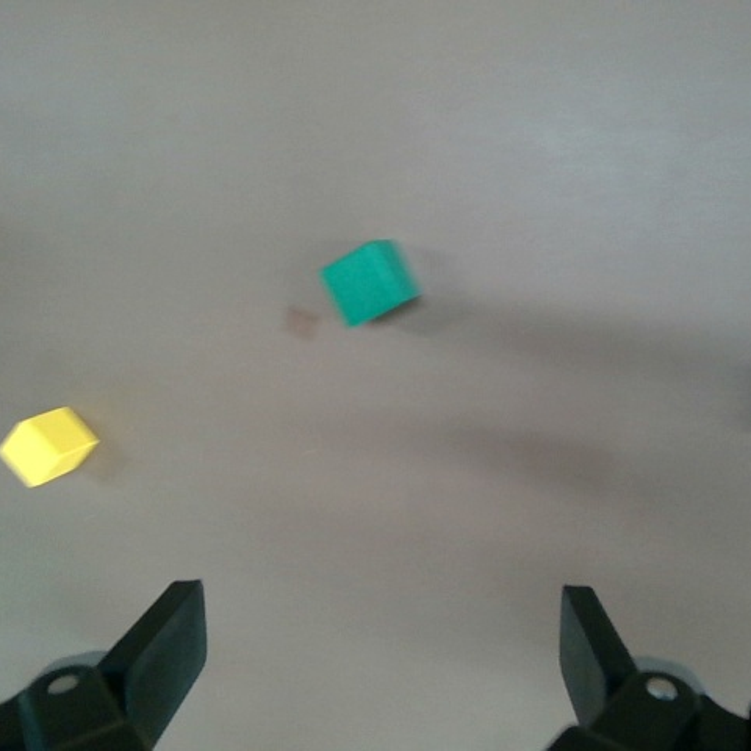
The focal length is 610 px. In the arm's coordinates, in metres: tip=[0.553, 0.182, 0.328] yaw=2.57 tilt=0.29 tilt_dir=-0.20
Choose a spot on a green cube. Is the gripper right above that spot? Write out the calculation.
Green cube: pixel (368, 283)
Spot straight below the gripper: (523, 363)
Gap right in the image: about -0.107 m
Gap up in the image: about 0.065 m
Image right, in the arm's axes = (cos(yaw), sin(yaw)) = (cos(2.57), sin(2.57)) = (-0.841, 0.541)
Image up, in the arm's axes = (-sin(yaw), cos(yaw)) = (-0.541, -0.841)
Move = gap right * image right + gap up * image up = -0.107 * (-0.841, 0.541) + 0.065 * (-0.541, -0.841) = (0.055, -0.113) m
Goal = tip + move = (0.553, 0.182) + (0.055, -0.113) = (0.608, 0.069) m
Length of the move = sqrt(0.055^2 + (-0.113)^2) = 0.126 m
Lined up (within 0.02 m)? 0.126 >= 0.02, so no
